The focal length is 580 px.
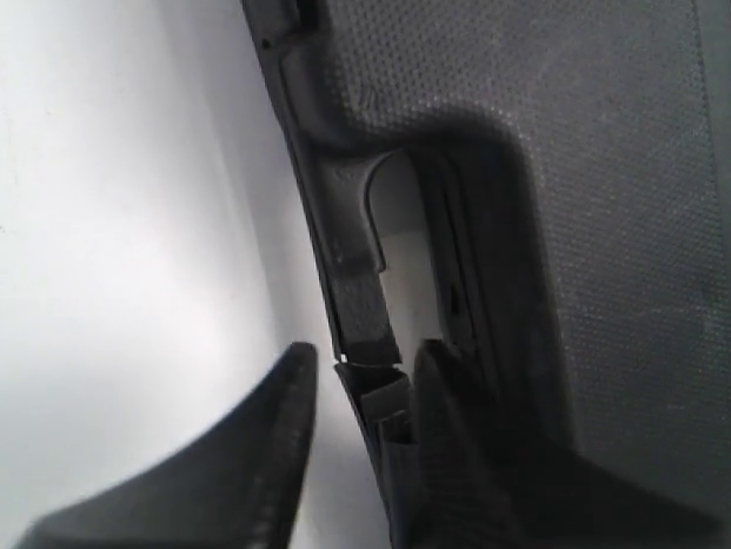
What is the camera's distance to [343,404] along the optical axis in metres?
0.199

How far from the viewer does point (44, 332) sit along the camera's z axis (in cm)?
16.7

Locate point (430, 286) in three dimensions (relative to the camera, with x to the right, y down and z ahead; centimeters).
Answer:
(2.2, 0.4, 19.8)

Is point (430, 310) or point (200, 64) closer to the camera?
point (200, 64)

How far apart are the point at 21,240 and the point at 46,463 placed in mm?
66

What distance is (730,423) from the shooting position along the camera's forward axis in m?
0.168

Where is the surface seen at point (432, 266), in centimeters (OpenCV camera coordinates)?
(2.3, -0.3, 19.4)

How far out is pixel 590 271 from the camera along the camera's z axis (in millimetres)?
146

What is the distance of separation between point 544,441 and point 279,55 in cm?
8.8

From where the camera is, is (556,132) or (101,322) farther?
(101,322)

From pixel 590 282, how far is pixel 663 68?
0.180ft

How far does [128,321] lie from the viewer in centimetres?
17.3

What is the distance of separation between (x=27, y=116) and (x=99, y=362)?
7.2 cm

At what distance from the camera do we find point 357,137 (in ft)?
0.410

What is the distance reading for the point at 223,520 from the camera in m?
0.057

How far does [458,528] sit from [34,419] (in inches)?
5.47

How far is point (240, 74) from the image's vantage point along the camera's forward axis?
0.552 ft

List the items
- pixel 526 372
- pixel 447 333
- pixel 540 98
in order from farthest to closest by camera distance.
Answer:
pixel 447 333 > pixel 526 372 > pixel 540 98

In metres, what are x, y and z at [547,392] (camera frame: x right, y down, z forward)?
(0.047, 0.031, 0.153)

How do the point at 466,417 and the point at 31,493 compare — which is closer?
the point at 466,417

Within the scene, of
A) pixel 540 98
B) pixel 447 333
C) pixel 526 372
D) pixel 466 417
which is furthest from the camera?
pixel 447 333

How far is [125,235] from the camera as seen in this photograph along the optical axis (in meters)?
0.168

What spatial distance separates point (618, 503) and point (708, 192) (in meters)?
0.119
